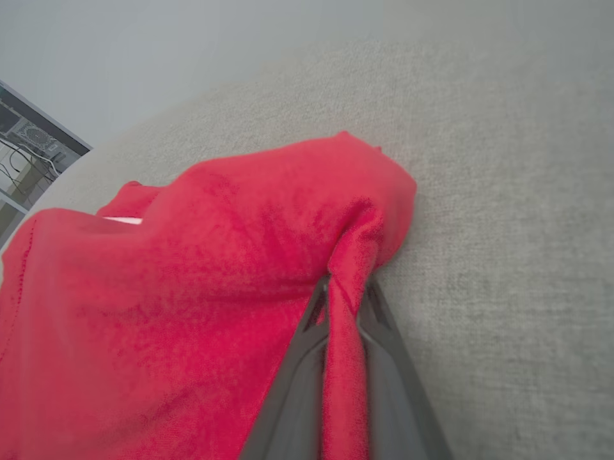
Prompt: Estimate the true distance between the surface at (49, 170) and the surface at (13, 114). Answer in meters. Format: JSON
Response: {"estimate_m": 0.211}

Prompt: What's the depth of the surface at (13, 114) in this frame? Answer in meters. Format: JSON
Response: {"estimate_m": 1.129}

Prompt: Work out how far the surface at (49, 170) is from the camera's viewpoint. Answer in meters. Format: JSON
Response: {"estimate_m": 1.228}

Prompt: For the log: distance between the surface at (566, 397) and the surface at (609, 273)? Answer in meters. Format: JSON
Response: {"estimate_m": 0.040}

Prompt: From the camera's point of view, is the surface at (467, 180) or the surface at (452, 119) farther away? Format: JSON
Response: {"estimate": "surface at (452, 119)"}

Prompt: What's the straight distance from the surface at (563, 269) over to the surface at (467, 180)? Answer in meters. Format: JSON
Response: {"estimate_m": 0.054}

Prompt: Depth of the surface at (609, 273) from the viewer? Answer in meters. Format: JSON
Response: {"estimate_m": 0.085}

